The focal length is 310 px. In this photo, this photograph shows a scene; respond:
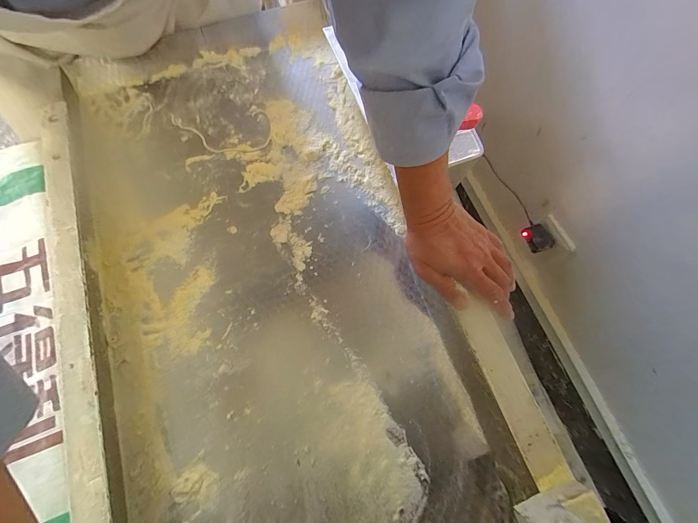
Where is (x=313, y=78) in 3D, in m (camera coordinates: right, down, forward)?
(-0.056, -0.290, 0.488)

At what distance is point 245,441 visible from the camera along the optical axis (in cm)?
34.5

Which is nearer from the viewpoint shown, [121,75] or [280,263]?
[280,263]

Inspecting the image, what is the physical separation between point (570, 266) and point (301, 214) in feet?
1.839

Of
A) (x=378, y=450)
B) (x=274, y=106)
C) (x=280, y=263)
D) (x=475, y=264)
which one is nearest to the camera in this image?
(x=475, y=264)

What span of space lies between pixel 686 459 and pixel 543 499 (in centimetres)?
48.6

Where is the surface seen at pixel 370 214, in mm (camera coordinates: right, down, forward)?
(29, -65, 423)

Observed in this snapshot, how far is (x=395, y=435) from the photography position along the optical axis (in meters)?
0.346

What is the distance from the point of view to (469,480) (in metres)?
0.329

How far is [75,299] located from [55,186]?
153mm

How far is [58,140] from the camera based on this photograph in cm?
39.6

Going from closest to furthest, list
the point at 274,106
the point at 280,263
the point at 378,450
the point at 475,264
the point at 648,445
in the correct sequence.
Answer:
the point at 475,264 → the point at 378,450 → the point at 280,263 → the point at 274,106 → the point at 648,445

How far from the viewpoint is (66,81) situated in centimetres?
46.9

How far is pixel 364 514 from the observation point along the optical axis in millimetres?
323

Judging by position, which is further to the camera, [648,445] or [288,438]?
[648,445]

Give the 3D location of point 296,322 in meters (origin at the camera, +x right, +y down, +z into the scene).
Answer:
(-0.066, 0.077, 0.388)

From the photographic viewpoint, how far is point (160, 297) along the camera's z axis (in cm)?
39.2

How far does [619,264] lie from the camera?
21.28 inches

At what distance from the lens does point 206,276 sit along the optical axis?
0.403 m

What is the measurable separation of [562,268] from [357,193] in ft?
1.636

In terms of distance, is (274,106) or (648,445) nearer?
(274,106)

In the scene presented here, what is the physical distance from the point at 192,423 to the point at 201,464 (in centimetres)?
4.4

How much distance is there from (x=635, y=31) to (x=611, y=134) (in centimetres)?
13.8
